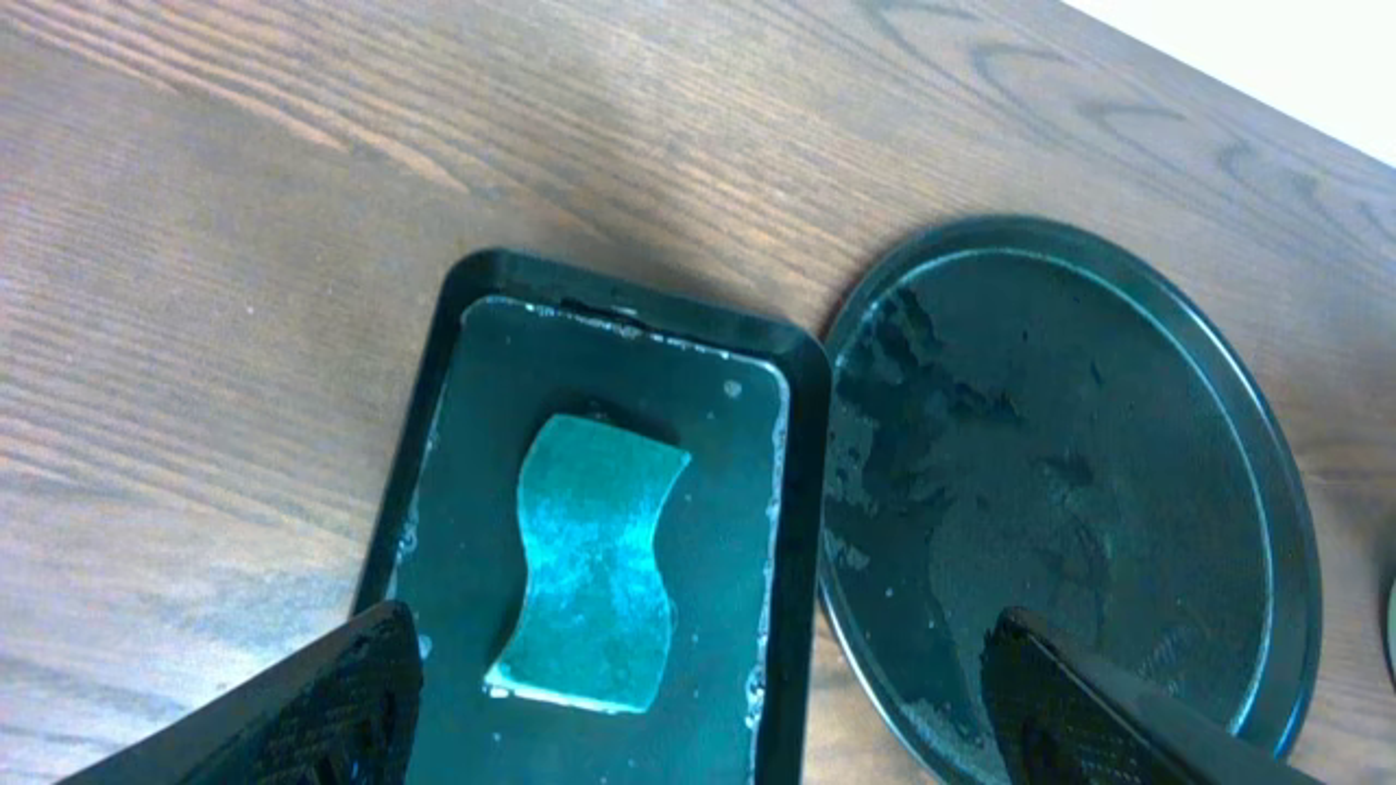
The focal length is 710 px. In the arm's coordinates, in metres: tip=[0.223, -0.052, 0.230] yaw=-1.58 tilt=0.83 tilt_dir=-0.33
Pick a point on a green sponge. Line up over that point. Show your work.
Green sponge: at (583, 657)
Spot straight below the gripper: (529, 629)
Error right in the image ≈ 0.022 m
Error up in the image ≈ -0.010 m
Image right, in the arm's axes = (cos(yaw), sin(yaw)) = (cos(-1.58), sin(-1.58)) = (-0.009, -1.000)
Image up, in the arm's axes = (-sin(yaw), cos(yaw)) = (1.000, -0.009)
Move = error right × image right + error up × image up = 0.022 × (-0.009, -1.000) + (-0.010) × (1.000, -0.009) = (-0.010, -0.022) m
Target = tip + move = (0.223, -0.052) + (-0.010, -0.022) = (0.213, -0.074) m
Length of the move = √((-0.010)² + (-0.022)²) = 0.024 m
Lined up to begin with (within 0.02 m)? 0.024 ≥ 0.02, so no
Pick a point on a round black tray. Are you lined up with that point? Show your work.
Round black tray: at (1063, 478)
Spot straight below the gripper: (529, 629)
Error right in the image ≈ 0.307 m
Error up in the image ≈ 0.089 m
Image right, in the arm's axes = (cos(yaw), sin(yaw)) = (cos(-1.58), sin(-1.58)) = (-0.009, -1.000)
Image up, in the arm's axes = (-sin(yaw), cos(yaw)) = (1.000, -0.009)
Move = error right × image right + error up × image up = 0.307 × (-0.009, -1.000) + 0.089 × (1.000, -0.009) = (0.086, -0.308) m
Target = tip + move = (0.223, -0.052) + (0.086, -0.308) = (0.309, -0.360) m
Length of the move = √(0.086² + (-0.308)²) = 0.320 m
Lined up (within 0.02 m)? 0.320 ≥ 0.02, so no
